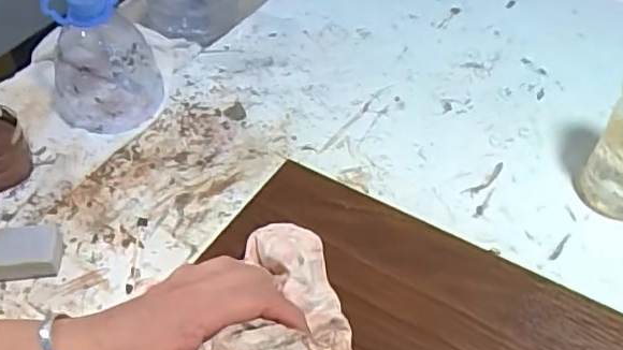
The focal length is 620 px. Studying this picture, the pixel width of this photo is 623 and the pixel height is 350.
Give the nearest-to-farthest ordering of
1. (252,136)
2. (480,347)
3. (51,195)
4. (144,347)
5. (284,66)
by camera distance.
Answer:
(144,347) < (480,347) < (51,195) < (252,136) < (284,66)

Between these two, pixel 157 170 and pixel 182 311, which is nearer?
pixel 182 311

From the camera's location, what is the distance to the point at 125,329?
32.2 centimetres

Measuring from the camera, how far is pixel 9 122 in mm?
547

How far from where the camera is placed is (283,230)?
41.4cm

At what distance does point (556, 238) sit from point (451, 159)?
113 mm

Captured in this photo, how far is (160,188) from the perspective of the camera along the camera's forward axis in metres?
0.547

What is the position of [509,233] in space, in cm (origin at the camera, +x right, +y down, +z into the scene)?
(16.1, 4.7, 52.1)

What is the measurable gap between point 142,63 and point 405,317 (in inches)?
14.30

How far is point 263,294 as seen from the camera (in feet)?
1.125

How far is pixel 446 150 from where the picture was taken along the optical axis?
1.928 ft

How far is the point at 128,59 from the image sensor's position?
56.8cm

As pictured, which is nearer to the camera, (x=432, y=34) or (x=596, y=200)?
(x=596, y=200)

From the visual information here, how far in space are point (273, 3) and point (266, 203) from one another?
0.355 meters

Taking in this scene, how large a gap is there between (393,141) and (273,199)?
0.172 meters

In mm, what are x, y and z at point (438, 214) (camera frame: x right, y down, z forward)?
(107, 33, 534)

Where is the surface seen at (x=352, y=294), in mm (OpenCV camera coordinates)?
(26, 78, 410)

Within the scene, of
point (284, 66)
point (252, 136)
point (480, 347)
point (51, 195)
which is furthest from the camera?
point (284, 66)

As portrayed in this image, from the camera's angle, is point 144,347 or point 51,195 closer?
point 144,347

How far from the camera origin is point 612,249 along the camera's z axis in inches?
20.18

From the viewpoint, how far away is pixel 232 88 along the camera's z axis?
0.642 metres

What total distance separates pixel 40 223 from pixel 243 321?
0.269m

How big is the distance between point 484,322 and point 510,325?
0.015 meters
